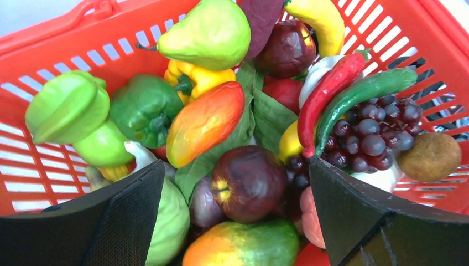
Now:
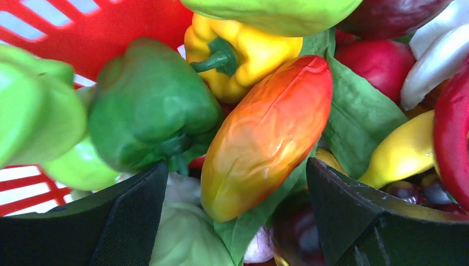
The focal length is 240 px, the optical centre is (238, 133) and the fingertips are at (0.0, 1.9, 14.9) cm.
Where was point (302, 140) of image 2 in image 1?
[220, 117]
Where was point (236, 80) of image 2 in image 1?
[192, 96]
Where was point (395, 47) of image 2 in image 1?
[296, 82]
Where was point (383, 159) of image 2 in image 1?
[284, 143]
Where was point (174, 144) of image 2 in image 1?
[160, 121]
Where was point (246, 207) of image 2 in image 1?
[193, 154]
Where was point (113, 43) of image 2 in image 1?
[124, 77]
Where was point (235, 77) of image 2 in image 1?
[191, 95]
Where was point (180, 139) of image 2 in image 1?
[163, 118]
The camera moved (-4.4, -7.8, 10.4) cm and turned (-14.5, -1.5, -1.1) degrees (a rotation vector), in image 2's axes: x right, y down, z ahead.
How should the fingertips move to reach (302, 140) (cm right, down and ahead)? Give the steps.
In image 1: (220, 117)
Lens distortion: small
Corrected for the turn = (220, 117) rotated by (14.5, 1.5, 1.1) degrees = (227, 53)
Parallax in y = 53 − 140 = -87 px
Pixels from centre = 53 − 133 = -80 px
Depth = (focal length × move down − pixels from centre × move ahead) ÷ parallax = (240 × (-7.8) − (-80) × 10.4) ÷ (-87) = (-1872 − (-832)) ÷ (-87) = -1040 ÷ (-87) = 12.0 cm
Right of the camera = (x − centre x) × depth ÷ focal length = (302 − 238) × 12.0 ÷ 240 = 3.2 cm
Down from the camera = (y − centre y) × depth ÷ focal length = (140 − 133) × 12.0 ÷ 240 = 0.3 cm
From the fingertips = (right, down, depth) − fingertips = (3.2, 0.3, 12.0) − (0.0, 1.9, 14.9) = (3.2, -1.6, -2.9) cm
Is that point where the fingertips would close? no
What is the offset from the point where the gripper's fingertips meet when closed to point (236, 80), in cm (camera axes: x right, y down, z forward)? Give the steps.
In image 1: (192, 96)
Lens distortion: small
Corrected for the turn = (192, 96) rotated by (14.5, 1.5, 1.1) degrees = (197, 29)
Parallax in y = 29 − 80 = -51 px
Pixels from centre = 29 − 133 = -104 px
Depth = (focal length × move down − pixels from centre × move ahead) ÷ parallax = (240 × (-7.8) − (-104) × 10.4) ÷ (-51) = (-1872 − (-1081.6)) ÷ (-51) = -790.4 ÷ (-51) = 15.5 cm
Right of the camera = (x − centre x) × depth ÷ focal length = (236 − 238) × 15.5 ÷ 240 = -0.1 cm
Down from the camera = (y − centre y) × depth ÷ focal length = (80 − 133) × 15.5 ÷ 240 = -3.4 cm
From the fingertips = (right, down, depth) − fingertips = (-0.1, -3.4, 15.5) − (0.0, 1.9, 14.9) = (-0.1, -5.3, 0.6) cm
Is that point where the fingertips would close? no
